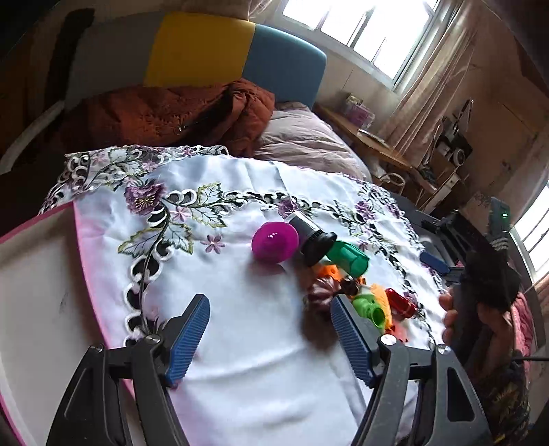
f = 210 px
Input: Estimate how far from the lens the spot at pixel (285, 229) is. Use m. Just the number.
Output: 0.248
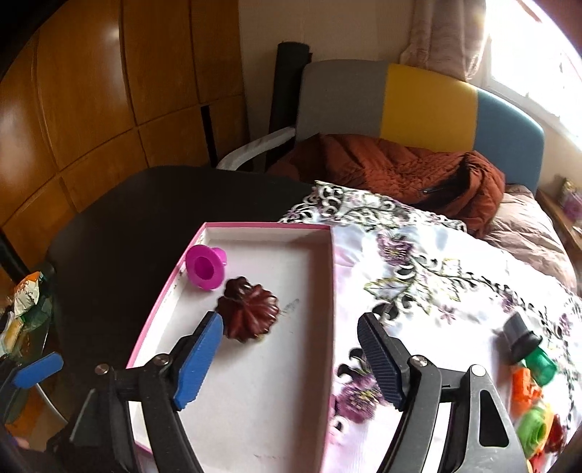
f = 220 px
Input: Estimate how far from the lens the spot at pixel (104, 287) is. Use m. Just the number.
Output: 0.272
